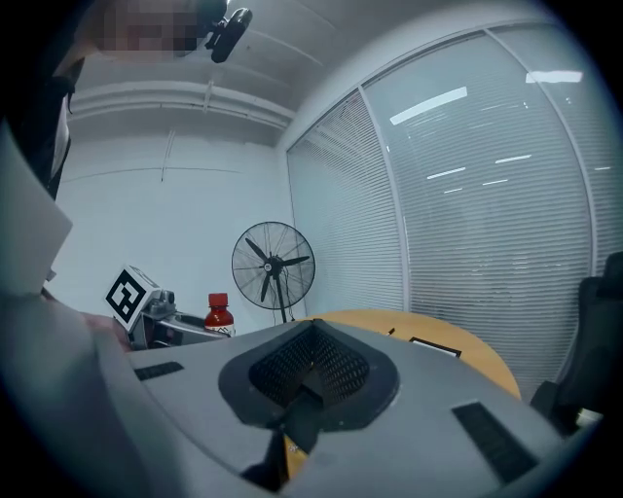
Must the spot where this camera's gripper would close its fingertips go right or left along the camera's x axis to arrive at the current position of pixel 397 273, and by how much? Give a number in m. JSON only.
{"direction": "right", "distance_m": 0.526}

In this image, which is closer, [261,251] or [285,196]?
[261,251]

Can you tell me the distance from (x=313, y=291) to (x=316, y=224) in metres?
0.671

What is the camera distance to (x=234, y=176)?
1.452 meters

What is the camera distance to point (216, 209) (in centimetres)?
133.2

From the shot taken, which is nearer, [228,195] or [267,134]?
[228,195]

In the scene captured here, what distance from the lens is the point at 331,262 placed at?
1241mm

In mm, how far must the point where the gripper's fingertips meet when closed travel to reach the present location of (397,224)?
876

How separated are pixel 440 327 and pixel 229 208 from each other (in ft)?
6.191

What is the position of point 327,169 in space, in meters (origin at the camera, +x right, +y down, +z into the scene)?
(0.130, -0.665, 1.165)

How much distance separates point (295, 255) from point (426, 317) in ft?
3.387

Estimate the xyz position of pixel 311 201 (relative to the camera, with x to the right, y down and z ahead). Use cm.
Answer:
(-0.3, -43.4, 135.5)

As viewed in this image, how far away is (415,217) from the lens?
2.350 feet

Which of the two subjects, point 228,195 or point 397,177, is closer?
point 397,177

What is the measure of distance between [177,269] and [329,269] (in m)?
1.413

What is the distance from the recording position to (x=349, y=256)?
1.086m

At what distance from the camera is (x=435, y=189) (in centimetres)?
60.5

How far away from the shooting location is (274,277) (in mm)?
1298

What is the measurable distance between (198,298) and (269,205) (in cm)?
124.8

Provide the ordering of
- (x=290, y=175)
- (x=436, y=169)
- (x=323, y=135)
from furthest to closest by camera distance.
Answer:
1. (x=290, y=175)
2. (x=323, y=135)
3. (x=436, y=169)

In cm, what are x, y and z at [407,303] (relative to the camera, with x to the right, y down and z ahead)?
(56.8, 33.7, 76.1)

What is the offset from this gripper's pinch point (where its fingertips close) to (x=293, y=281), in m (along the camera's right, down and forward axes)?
(-0.166, 0.259, 1.220)

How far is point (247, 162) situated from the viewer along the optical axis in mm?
1551

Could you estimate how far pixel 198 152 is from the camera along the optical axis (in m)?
1.216

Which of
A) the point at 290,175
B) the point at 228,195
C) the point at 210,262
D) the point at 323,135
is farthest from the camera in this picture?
the point at 290,175

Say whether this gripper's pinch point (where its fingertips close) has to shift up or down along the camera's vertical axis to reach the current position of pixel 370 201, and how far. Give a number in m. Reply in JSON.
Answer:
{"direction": "up", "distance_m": 0.358}

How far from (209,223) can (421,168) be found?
1.753m
